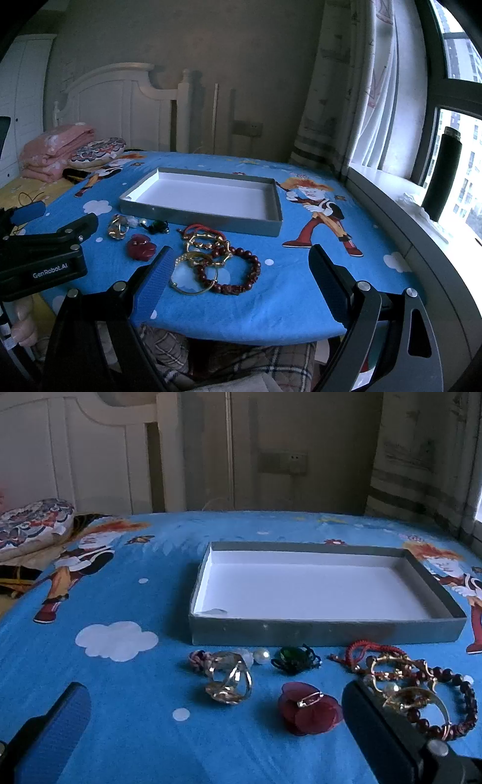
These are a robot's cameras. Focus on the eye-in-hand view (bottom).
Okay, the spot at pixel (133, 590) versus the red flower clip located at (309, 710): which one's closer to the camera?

the red flower clip located at (309, 710)

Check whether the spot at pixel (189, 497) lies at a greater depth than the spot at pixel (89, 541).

yes

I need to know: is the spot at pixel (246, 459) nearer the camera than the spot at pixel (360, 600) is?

no

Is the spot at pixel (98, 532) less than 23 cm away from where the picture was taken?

no

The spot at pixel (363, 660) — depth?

roughly 26.2 cm

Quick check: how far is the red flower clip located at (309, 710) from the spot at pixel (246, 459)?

roughly 98.7 cm

